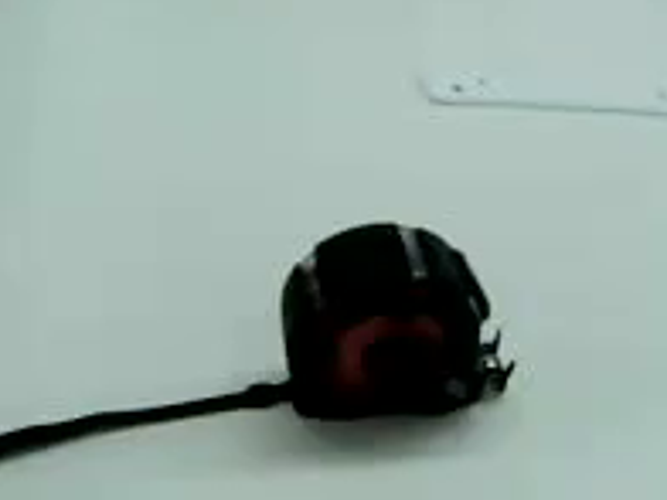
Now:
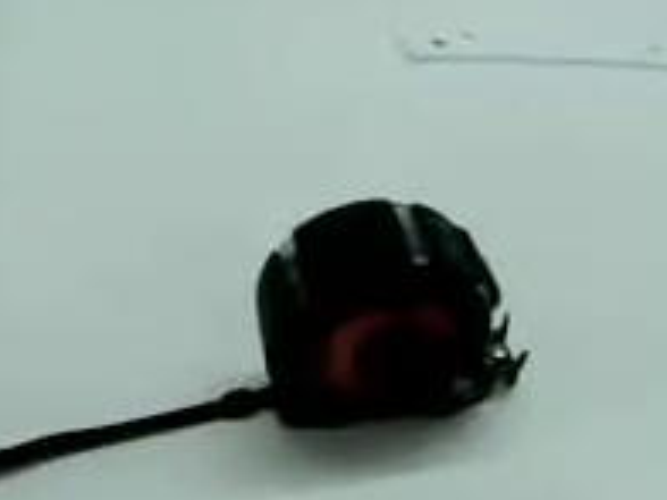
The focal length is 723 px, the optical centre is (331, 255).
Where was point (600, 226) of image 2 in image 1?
[598, 258]
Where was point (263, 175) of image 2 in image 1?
[291, 201]
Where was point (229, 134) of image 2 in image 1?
[261, 163]
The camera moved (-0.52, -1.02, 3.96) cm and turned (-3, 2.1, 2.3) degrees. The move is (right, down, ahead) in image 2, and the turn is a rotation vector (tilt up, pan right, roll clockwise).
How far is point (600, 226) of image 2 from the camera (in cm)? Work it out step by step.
Same point in image 1: (598, 258)
Lens distortion: too large to triangulate
Estimated depth ~ 40.0 cm
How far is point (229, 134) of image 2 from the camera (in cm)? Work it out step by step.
Same point in image 1: (261, 163)
Lens distortion: small
With the camera's turn undone = (261, 163) rotated by (3, -2.1, -2.3) degrees = (229, 127)
Parallax in y = 127 - 134 = -7 px, too small to triangulate
Estimated depth ~ 43.7 cm
